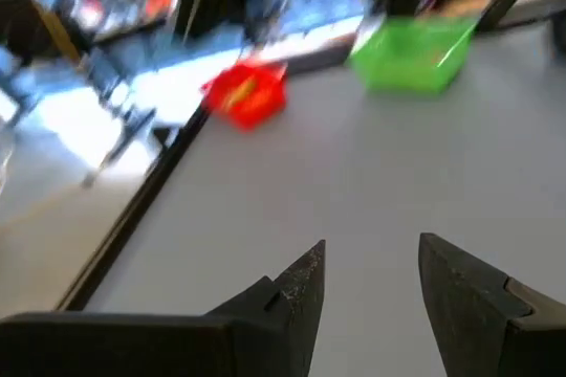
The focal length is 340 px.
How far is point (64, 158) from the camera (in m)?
2.707
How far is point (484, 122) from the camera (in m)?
0.406
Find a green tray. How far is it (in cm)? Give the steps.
Pixel: (431, 46)
Edges: (352, 54), (465, 54)
Span in pixels = 465 − 352 = 113 px
Real span ≈ 16.4 cm
Distance from the camera = focal length × real span ÷ span in pixels = 340 × 16.4 ÷ 113 = 49.3 cm
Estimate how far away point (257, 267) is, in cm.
34.6
